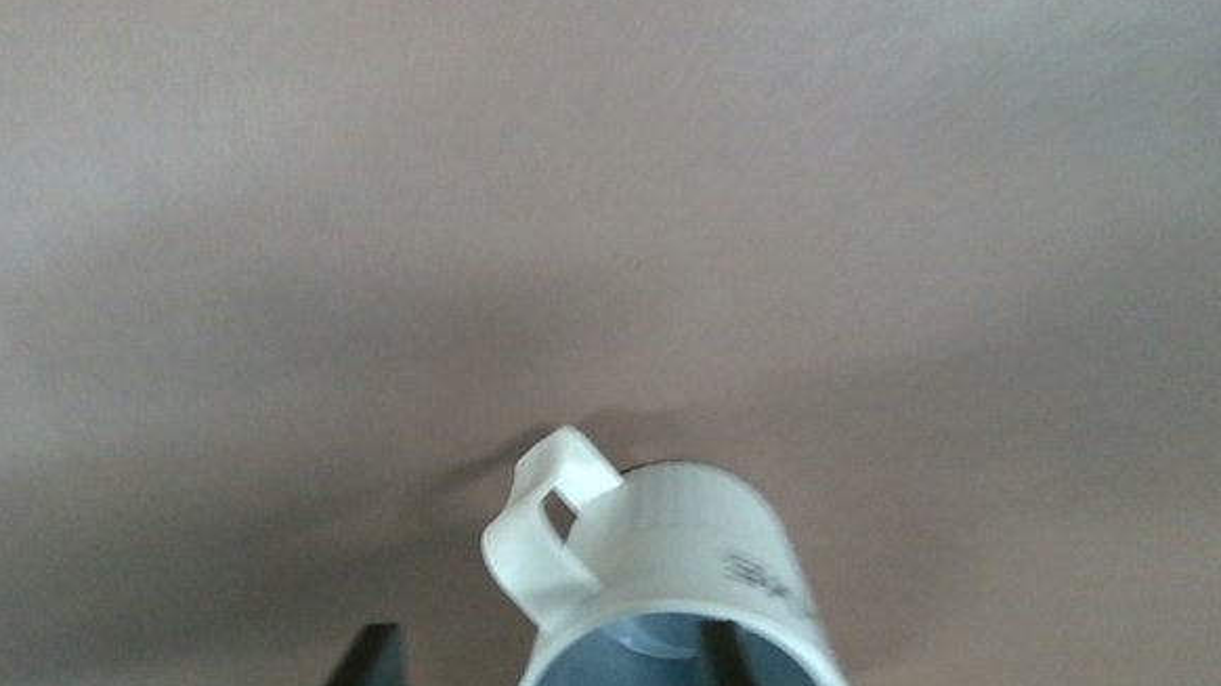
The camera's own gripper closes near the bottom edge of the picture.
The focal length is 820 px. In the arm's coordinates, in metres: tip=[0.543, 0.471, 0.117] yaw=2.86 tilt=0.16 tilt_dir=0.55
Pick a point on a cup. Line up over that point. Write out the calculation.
Cup: pixel (676, 546)
Going straight down, the gripper lands at: (569, 591)
Offset right in the picture ≈ 0.025 m
Offset up in the picture ≈ 0.005 m
Picture right, in the arm's axes = (cos(yaw), sin(yaw)) = (cos(2.86), sin(2.86)) = (-0.961, 0.278)
Picture up, in the arm's axes = (-sin(yaw), cos(yaw)) = (-0.278, -0.961)
Move = offset right × picture right + offset up × picture up = 0.025 × (-0.961, 0.278) + 0.005 × (-0.278, -0.961) = (-0.025, 0.002) m
Goal = tip + move = (0.543, 0.471) + (-0.025, 0.002) = (0.518, 0.473) m
Length of the move = √((-0.025)² + 0.002²) = 0.025 m
Lined up already (within 0.02 m)? 0.025 ≥ 0.02, so no
